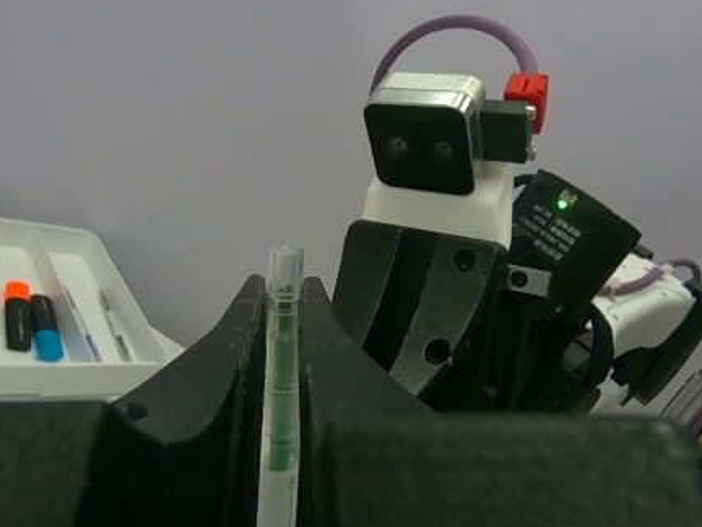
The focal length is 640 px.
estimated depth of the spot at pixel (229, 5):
29.1 inches
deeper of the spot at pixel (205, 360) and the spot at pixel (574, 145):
the spot at pixel (574, 145)
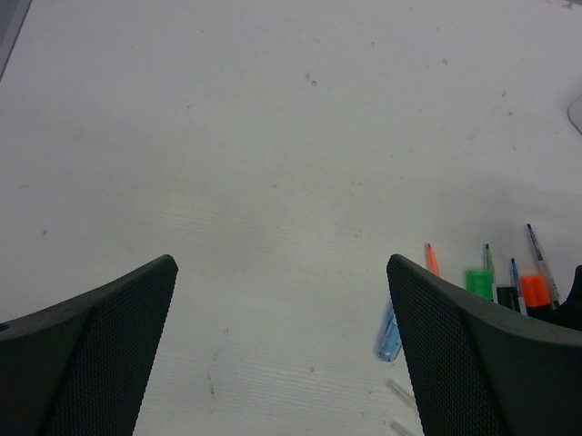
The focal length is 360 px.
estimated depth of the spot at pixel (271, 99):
15.6 inches
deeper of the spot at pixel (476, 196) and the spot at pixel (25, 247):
the spot at pixel (476, 196)
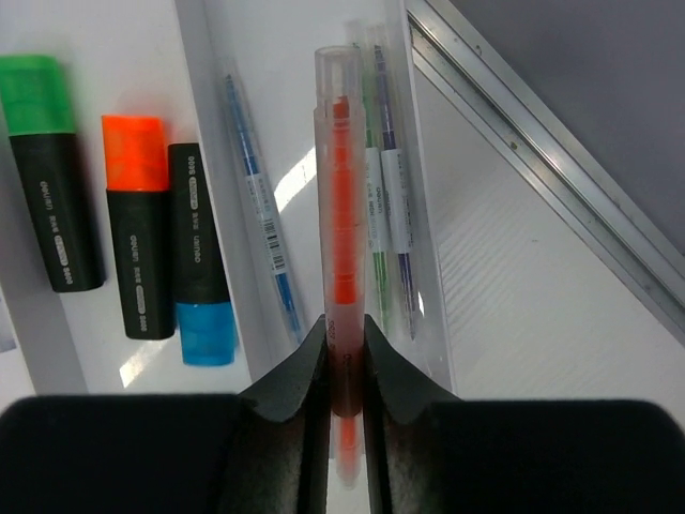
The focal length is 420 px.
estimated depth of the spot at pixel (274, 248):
8.0 inches
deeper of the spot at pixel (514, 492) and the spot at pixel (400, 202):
the spot at pixel (400, 202)
